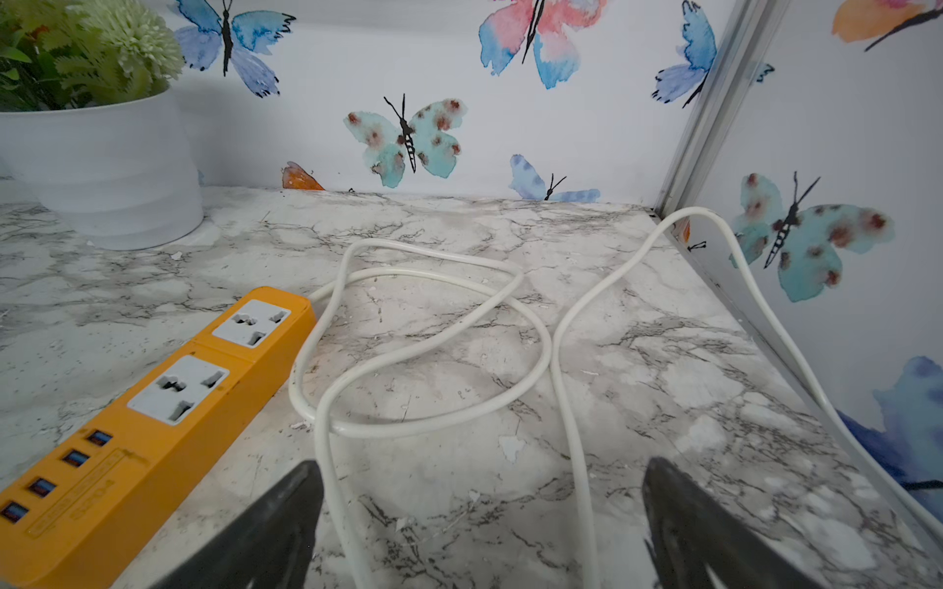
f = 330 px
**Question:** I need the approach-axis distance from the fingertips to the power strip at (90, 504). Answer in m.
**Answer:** 0.019 m from the fingertips.

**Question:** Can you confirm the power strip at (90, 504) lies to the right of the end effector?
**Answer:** No

